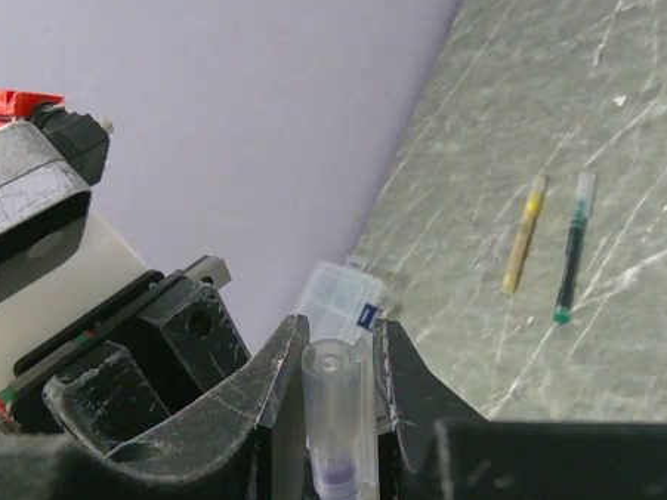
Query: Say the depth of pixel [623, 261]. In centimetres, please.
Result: 50.0 cm
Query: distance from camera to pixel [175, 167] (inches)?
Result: 28.5 in
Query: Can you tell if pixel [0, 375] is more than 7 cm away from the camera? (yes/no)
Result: Yes
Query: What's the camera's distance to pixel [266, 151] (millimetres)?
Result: 780 mm
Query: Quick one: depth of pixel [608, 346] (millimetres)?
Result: 478 mm
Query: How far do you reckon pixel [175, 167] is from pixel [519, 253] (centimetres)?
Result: 38.5 cm
